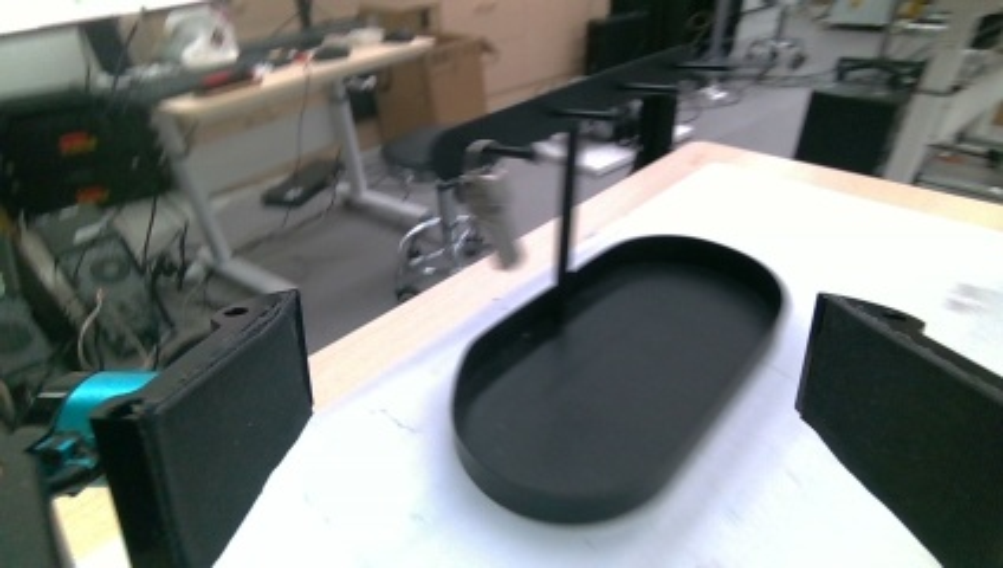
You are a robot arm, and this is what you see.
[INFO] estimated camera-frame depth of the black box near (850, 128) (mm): 1917
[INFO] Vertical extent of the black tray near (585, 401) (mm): 27
